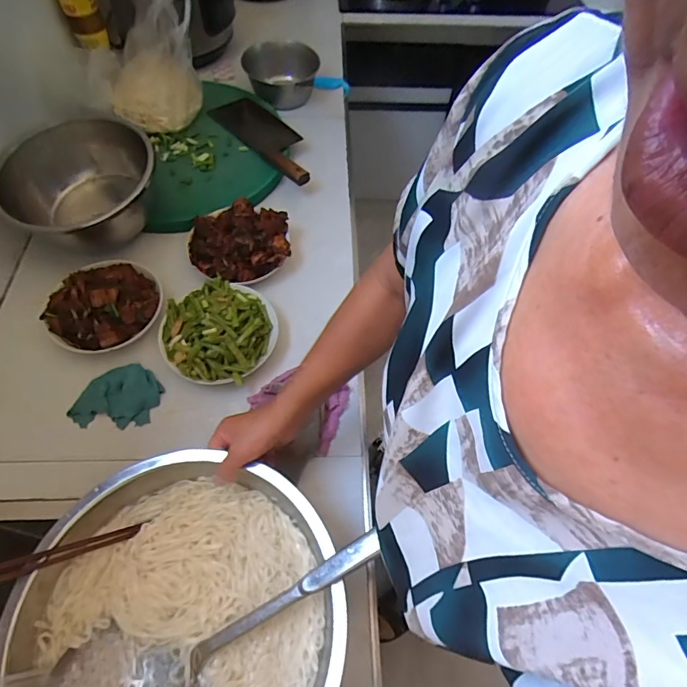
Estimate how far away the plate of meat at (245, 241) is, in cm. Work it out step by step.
Edge pixels: (187, 245), (290, 245)
True size ≈ 17.7 cm
Apparent size = 290 - 187 = 103 px
Focal length ≈ 440 px
Distance from the camera = focal length × true size / apparent size = 440 × 17.7 / 103 = 75.6 cm
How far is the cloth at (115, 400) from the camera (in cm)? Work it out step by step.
Edge pixels: (72, 404), (160, 403)
True size ≈ 13.1 cm
Apparent size = √((160 - 72)² + (404 - 403)²) = 88 px
Distance from the camera = focal length × true size / apparent size = 440 × 13.1 / 88 = 65.5 cm
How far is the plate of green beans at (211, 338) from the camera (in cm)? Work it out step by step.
Edge pixels: (157, 334), (279, 334)
True size ≈ 18.8 cm
Apparent size = 279 - 157 = 122 px
Distance from the camera = focal length × true size / apparent size = 440 × 18.8 / 122 = 67.8 cm
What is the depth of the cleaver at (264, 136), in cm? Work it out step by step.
Edge pixels: (214, 108), (309, 181)
True size ≈ 25.8 cm
Apparent size = √((309 - 214)² + (181 - 108)²) = 120 px
Distance from the camera = focal length × true size / apparent size = 440 × 25.8 / 120 = 94.6 cm
